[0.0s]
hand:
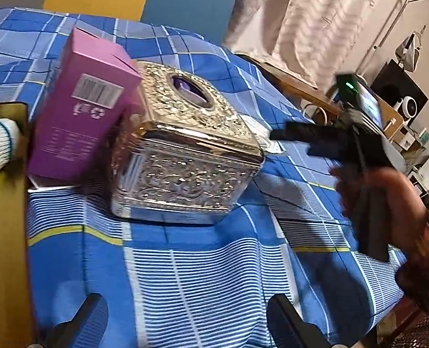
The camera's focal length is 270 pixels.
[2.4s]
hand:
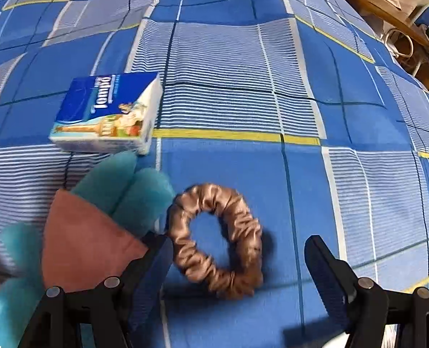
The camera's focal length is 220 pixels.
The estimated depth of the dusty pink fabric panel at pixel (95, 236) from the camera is 0.095m.
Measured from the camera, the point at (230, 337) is 0.115m away.
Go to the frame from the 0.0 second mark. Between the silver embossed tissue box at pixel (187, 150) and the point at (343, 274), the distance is 0.272m.
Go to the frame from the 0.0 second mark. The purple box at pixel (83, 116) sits 0.187m from the camera.
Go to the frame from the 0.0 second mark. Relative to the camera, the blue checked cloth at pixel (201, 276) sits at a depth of 0.214m.
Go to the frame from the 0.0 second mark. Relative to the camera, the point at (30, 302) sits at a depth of 0.103m.
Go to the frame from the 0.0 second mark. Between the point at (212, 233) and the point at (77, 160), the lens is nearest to the point at (77, 160).
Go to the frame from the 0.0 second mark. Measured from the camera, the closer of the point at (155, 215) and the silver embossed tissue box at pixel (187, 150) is the silver embossed tissue box at pixel (187, 150).
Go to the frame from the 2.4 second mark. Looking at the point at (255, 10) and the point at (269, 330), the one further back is the point at (255, 10).
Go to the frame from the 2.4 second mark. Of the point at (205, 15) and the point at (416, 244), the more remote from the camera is the point at (205, 15).
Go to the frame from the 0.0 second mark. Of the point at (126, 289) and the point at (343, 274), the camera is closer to the point at (126, 289).
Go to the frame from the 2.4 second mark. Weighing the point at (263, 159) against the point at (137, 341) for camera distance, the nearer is the point at (137, 341).
